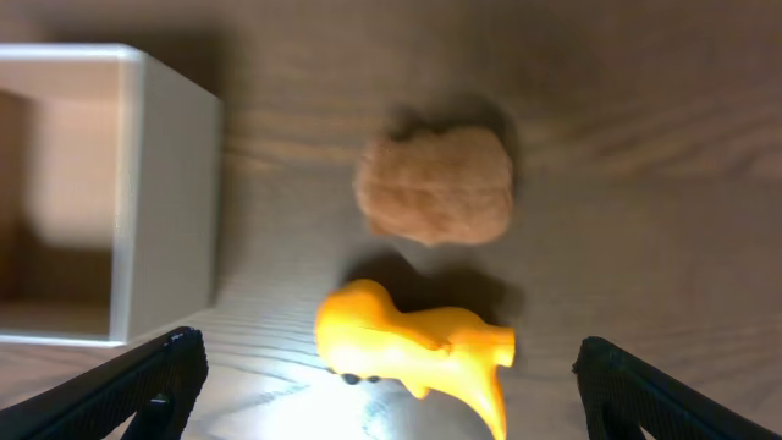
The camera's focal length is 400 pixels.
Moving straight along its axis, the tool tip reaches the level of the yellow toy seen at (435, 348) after 12.4 cm.
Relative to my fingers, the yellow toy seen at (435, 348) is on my right.
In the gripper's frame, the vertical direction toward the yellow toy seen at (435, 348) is down.
